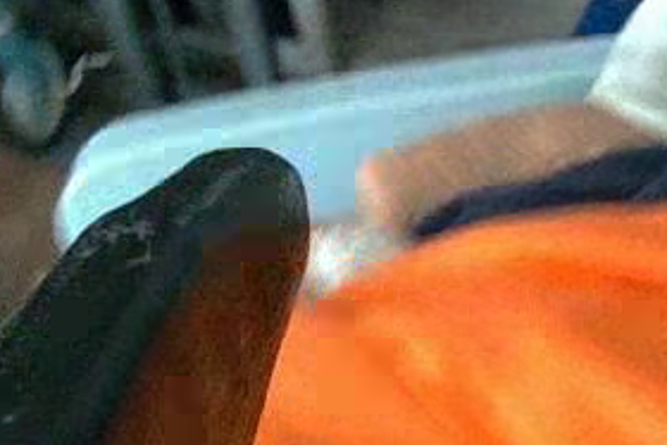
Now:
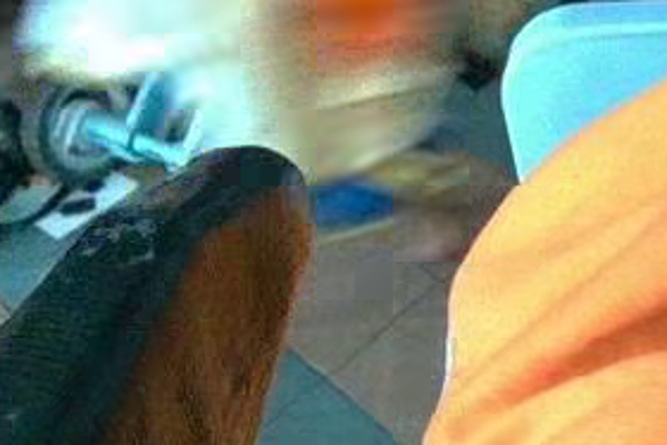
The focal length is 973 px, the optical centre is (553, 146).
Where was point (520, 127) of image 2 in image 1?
hidden
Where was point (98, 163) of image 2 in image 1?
out of view
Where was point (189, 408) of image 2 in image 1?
on the gripper
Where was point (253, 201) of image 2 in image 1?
on the gripper
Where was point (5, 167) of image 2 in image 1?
out of view
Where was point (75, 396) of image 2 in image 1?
on the gripper
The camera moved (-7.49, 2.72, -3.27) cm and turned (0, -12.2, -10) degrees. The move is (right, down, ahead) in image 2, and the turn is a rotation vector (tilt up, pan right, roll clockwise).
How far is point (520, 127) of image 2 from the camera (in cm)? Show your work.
Same point in image 1: hidden, so can't triangulate
Depth by eye ≈ 42.5 cm
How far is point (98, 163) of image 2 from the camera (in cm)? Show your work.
Same point in image 1: out of view, so can't triangulate
Depth by eye ≈ 113.0 cm
